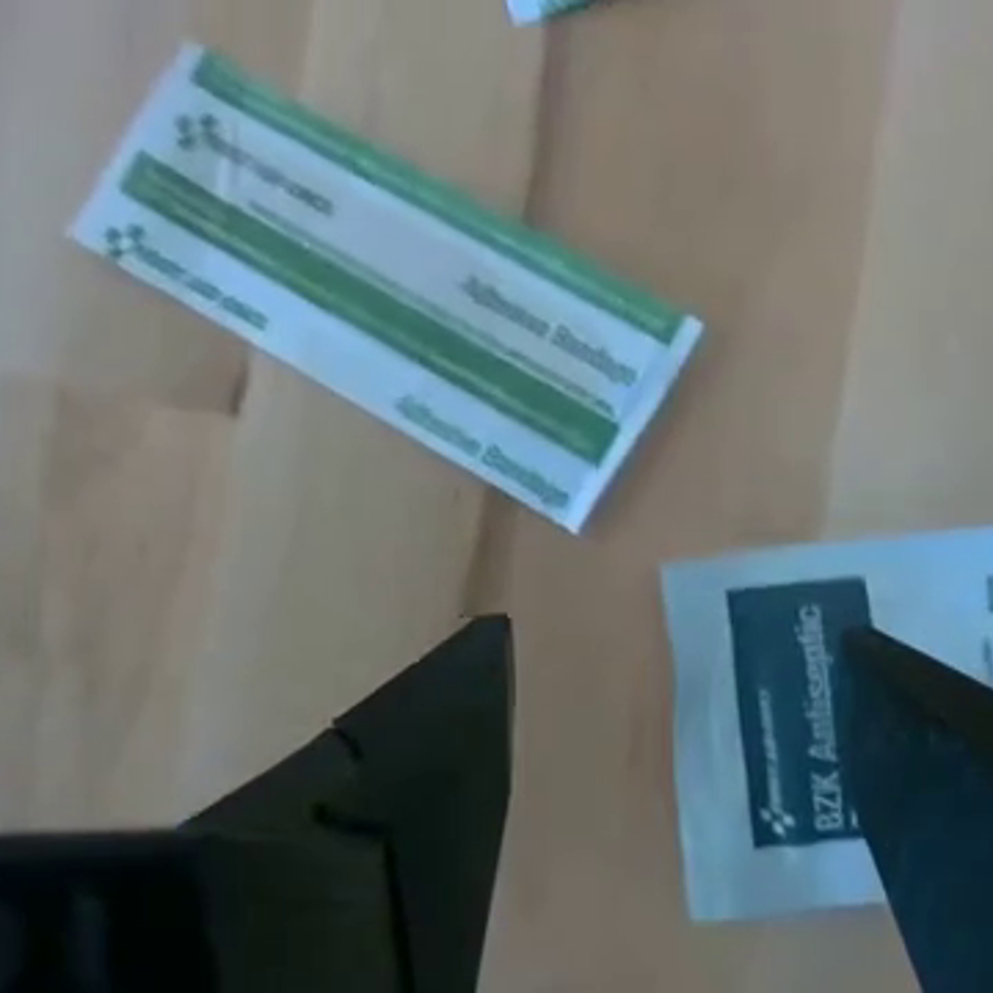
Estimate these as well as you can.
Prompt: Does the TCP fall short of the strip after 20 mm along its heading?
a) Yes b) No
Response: a)

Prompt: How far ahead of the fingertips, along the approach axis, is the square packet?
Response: 13 mm

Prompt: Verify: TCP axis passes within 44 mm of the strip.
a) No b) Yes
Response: a)

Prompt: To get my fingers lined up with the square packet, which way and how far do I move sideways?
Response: 15 mm to the right

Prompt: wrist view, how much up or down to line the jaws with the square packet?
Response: 18 mm down

